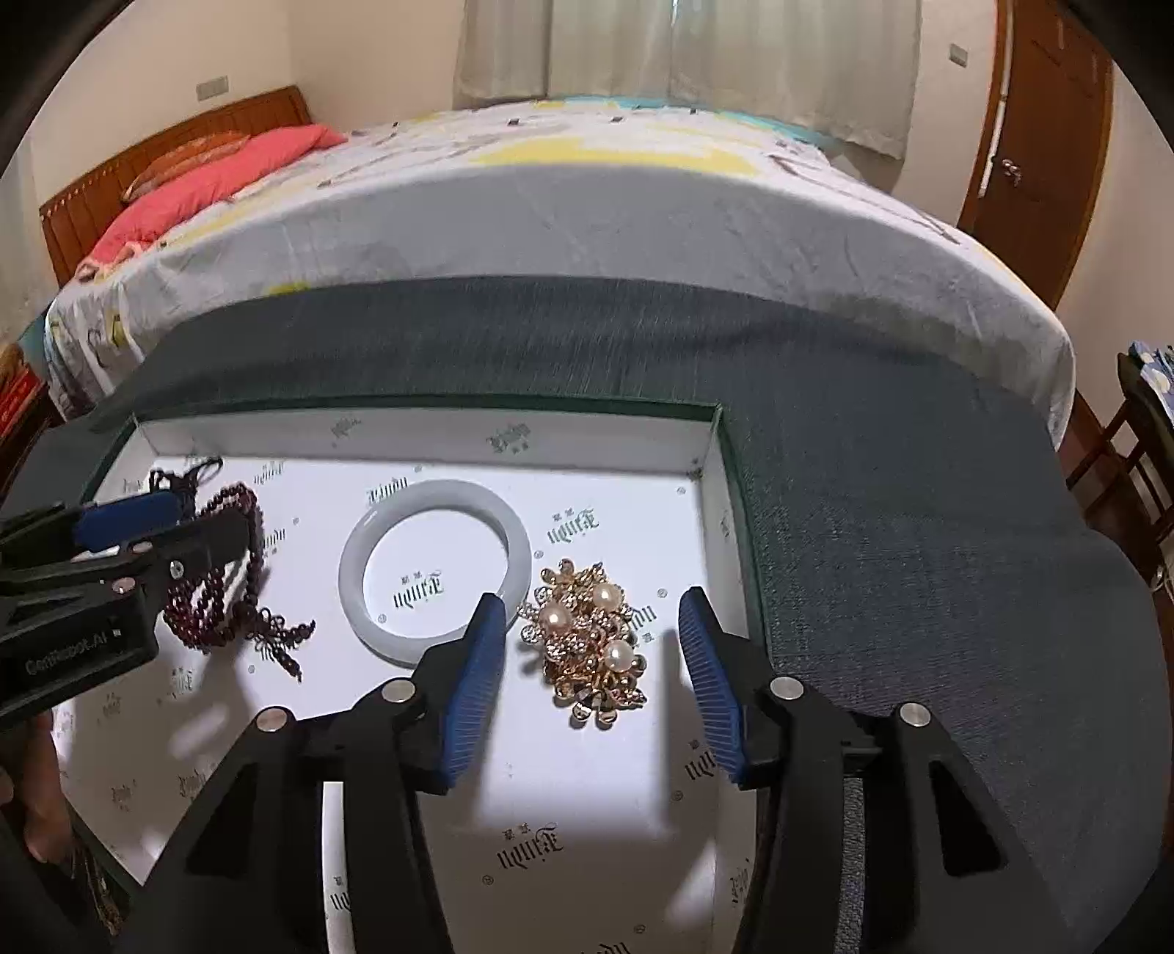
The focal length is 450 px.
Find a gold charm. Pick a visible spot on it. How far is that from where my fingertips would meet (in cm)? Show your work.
Where the fingertips would meet: at (596, 615), depth ≈ 12.9 cm
Gold charm: at (580, 621), depth ≈ 12.5 cm
Ahead = object depth − fingertip depth = 12.5 − 12.9 = -0.4 cm
Right of the fingertips ≈ -0.4 cm
Down from the fingertips ≈ 0.1 cm
Total distance = √(ahead² + right² + down²) = √((-0.4)² + (-0.4)² + 0.1²) = 0.6 cm
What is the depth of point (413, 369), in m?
0.24
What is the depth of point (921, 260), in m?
0.25
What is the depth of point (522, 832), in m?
0.10
